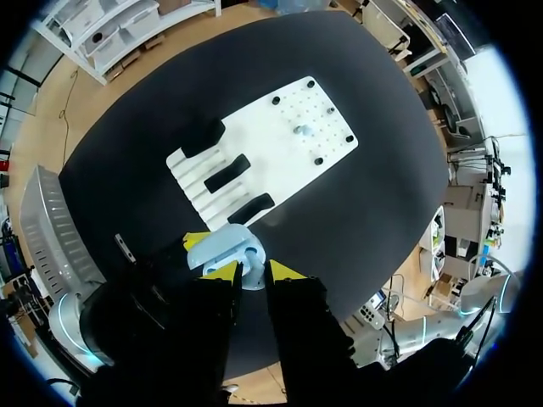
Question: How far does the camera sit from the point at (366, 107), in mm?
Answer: 294

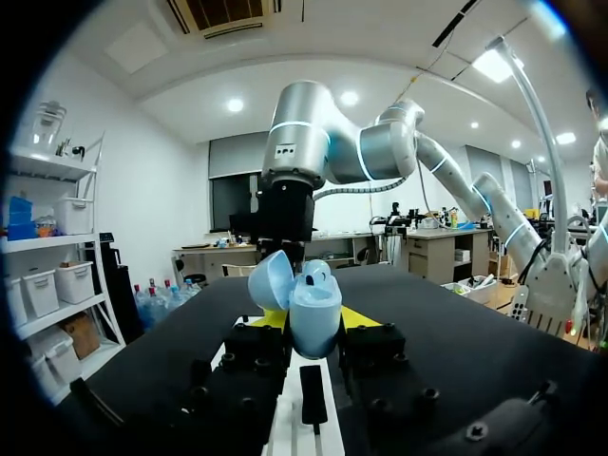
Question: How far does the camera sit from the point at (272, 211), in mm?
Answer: 254

